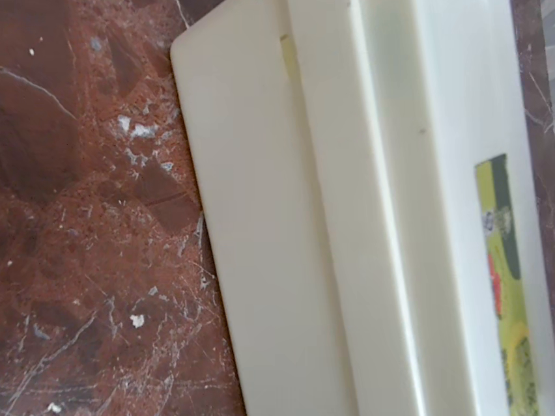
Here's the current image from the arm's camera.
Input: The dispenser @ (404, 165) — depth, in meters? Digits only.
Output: 0.135
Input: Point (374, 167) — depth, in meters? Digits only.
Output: 0.137
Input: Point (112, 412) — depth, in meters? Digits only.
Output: 0.149
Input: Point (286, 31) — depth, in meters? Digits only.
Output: 0.146
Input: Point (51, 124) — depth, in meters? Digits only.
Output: 0.141
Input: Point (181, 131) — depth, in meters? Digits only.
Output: 0.189
